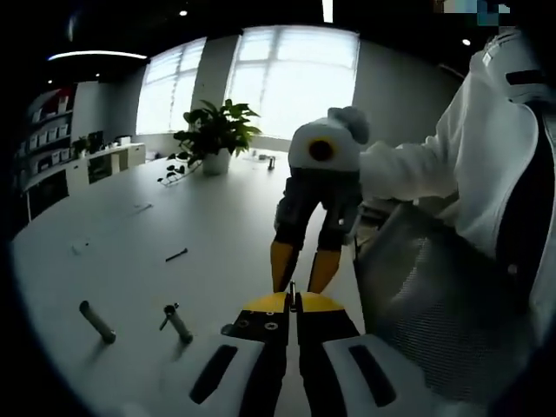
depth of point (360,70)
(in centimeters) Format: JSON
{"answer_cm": 175.1}
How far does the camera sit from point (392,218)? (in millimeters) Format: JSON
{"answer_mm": 312}
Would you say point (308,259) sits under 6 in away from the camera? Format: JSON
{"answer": false}
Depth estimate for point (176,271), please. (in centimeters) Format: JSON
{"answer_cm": 25.7}
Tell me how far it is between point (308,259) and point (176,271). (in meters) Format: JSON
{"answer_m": 0.247}
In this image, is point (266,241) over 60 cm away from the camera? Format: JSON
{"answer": false}
